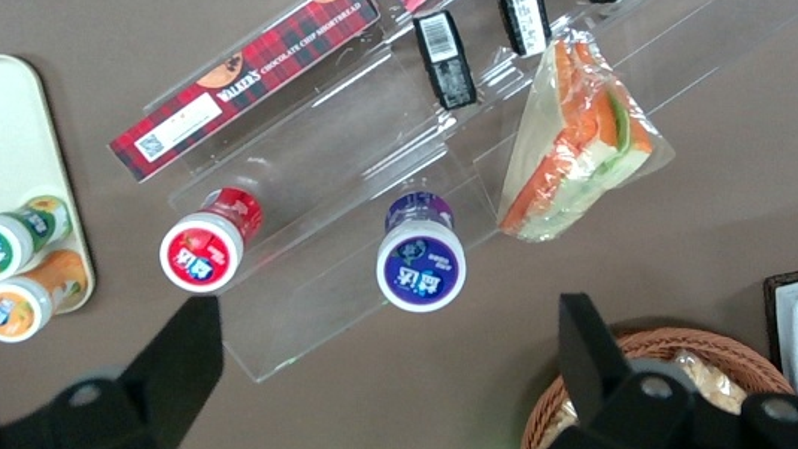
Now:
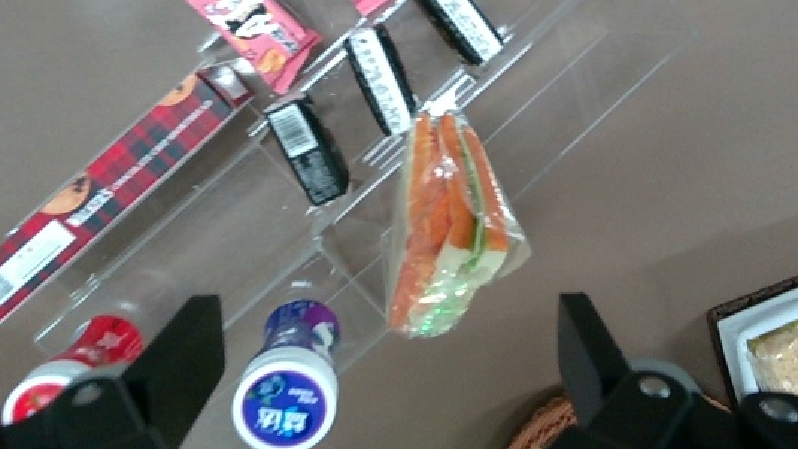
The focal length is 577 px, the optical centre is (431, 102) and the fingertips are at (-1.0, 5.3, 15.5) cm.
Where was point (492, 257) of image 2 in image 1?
[636, 157]
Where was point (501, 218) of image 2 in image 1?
[645, 126]
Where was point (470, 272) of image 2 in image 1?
[609, 170]
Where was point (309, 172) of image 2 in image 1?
[446, 78]
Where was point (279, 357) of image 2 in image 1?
[423, 226]
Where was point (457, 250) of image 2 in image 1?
[604, 147]
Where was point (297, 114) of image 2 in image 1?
[444, 22]
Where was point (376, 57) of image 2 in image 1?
out of view
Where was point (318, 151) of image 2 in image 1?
[457, 60]
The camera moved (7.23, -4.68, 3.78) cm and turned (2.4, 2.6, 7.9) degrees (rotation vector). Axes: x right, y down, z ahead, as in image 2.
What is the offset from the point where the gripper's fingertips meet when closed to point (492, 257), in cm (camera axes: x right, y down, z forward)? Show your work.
Same point in image 1: (636, 157)
Lens distortion: small
Corrected for the turn = (636, 157) rotated by (-2.4, -2.6, -7.9) degrees = (615, 154)
Shift in x = 615 - 492 = 123 px
Pixels from centre = 615 - 431 = 184 px
Depth = (focal length * move right - pixels from centre * move ahead) / shift = (577 * 7.23 - 184 * 3.78) / 123 = (4171.71 - 695.52) / 123 = 3476.19 / 123 = 28.3 cm
Right of the camera = (x - centre x) * depth / focal length = (492 - 431) * 28.3 / 577 = 3.0 cm
Down from the camera = (y - centre y) * depth / focal length = (257 - 102) * 28.3 / 577 = 7.6 cm
Offset = (right, down, depth) - fingertips = (3.0, 7.6, 28.3) - (-1.0, 5.3, 15.5) = (4.0, 2.3, 12.8) cm
Is that point where the fingertips would close? no
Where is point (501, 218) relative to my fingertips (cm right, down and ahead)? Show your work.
Same point in image 1: (645, 126)
Lens distortion: small
Corrected for the turn = (645, 126) rotated by (-2.4, -2.6, -7.9) degrees = (619, 122)
Shift in x = 619 - 501 = 118 px
Pixels from centre = 619 - 431 = 188 px
Depth = (focal length * move right - pixels from centre * move ahead) / shift = (577 * 7.23 - 188 * 3.78) / 118 = (4171.71 - 710.64) / 118 = 3461.07 / 118 = 29.3 cm
Right of the camera = (x - centre x) * depth / focal length = (501 - 431) * 29.3 / 577 = 3.6 cm
Down from the camera = (y - centre y) * depth / focal length = (218 - 102) * 29.3 / 577 = 5.9 cm
Offset = (right, down, depth) - fingertips = (3.6, 5.9, 29.3) - (-1.0, 5.3, 15.5) = (4.6, 0.6, 13.8) cm
Is that point where the fingertips would close? no
